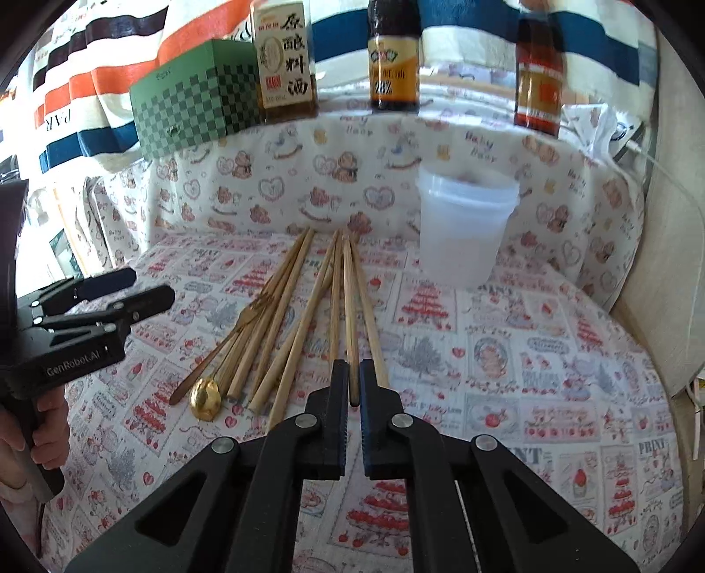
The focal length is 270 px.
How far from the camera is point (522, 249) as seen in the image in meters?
0.291

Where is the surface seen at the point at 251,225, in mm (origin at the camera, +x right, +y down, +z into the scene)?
(-140, -99, 345)

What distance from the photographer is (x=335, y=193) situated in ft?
0.994

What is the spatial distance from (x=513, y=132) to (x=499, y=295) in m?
0.177

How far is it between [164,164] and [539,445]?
0.536m

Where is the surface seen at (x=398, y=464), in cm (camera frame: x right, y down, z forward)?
(1.3, 4.7, 6.5)

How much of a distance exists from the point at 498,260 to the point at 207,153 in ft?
1.291

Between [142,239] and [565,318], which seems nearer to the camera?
[565,318]

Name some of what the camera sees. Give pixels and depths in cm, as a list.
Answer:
- patterned counter (528, 351): 18.3 cm
- gold spoon (205, 396): 15.6 cm
- translucent plastic cup (462, 229): 20.6 cm

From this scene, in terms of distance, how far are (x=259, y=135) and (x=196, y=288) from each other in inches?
7.57

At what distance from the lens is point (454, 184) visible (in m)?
0.184

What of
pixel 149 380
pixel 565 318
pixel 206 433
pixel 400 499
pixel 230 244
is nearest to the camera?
pixel 400 499

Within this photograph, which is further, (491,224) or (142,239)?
(142,239)

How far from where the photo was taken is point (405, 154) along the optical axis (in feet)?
0.833

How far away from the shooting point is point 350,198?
304 millimetres

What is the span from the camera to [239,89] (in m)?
0.238

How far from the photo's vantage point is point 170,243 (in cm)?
36.5

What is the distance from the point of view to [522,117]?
0.226 meters
